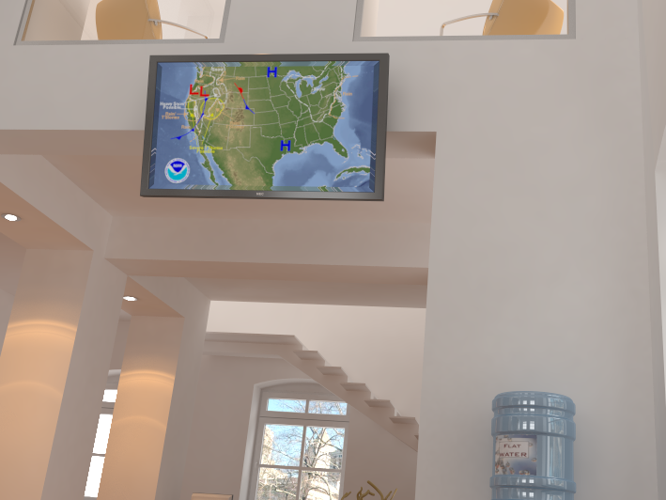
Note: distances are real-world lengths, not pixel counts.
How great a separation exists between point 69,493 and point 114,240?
7.11 ft

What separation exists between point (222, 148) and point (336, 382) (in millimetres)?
5879

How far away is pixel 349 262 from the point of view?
710 cm

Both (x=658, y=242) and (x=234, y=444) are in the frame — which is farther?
(x=234, y=444)

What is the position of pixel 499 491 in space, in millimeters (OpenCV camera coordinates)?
(718, 1039, 3597)

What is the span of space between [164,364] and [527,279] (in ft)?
19.3

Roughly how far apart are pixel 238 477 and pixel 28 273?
443 centimetres

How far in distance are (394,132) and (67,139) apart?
2058 millimetres

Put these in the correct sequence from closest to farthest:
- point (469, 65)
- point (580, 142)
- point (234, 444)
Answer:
point (580, 142)
point (469, 65)
point (234, 444)

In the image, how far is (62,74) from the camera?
525 centimetres

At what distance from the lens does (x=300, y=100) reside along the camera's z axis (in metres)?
4.63

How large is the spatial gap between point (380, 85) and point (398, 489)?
6.88 metres

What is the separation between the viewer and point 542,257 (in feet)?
14.0

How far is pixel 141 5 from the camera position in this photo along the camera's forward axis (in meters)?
5.36

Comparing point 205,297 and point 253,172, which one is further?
point 205,297

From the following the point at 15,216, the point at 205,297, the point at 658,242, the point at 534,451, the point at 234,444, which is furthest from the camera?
the point at 234,444

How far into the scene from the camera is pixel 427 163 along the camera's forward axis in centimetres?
596

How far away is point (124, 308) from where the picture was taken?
9.29 meters

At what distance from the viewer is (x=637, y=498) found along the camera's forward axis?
12.5ft

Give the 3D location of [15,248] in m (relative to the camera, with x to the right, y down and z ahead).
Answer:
(-3.30, -0.02, 8.93)

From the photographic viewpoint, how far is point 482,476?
13.0 ft

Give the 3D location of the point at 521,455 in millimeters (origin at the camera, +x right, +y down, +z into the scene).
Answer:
(811, 881, 3564)

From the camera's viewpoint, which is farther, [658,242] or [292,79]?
[292,79]
